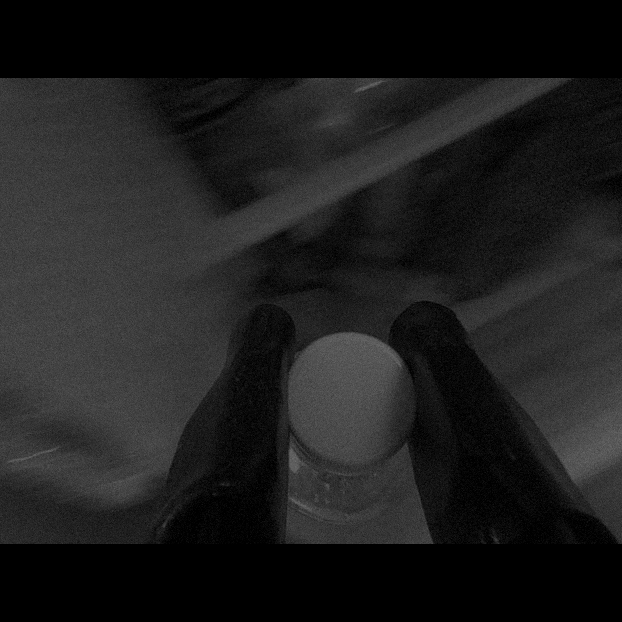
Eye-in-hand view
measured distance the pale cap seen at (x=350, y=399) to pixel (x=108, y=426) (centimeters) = 12.0
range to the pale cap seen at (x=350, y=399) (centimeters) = 8.3
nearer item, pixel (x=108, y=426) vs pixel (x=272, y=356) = pixel (x=272, y=356)
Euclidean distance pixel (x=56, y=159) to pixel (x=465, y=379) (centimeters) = 16.1
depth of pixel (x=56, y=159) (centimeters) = 15.0
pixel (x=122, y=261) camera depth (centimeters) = 17.0
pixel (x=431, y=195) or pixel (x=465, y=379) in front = pixel (x=465, y=379)
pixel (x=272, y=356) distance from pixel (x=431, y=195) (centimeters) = 38.2
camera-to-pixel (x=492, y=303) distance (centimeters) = 42.5
